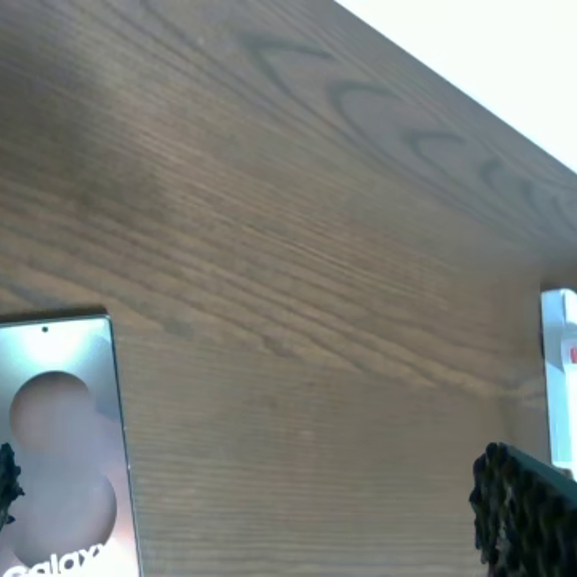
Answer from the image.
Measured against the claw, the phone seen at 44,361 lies left.
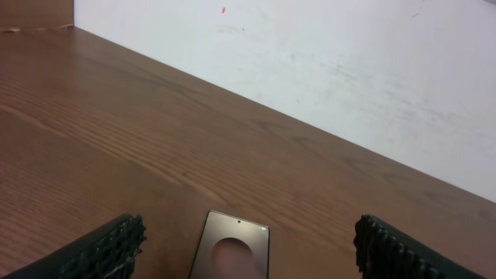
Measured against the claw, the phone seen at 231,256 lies left.
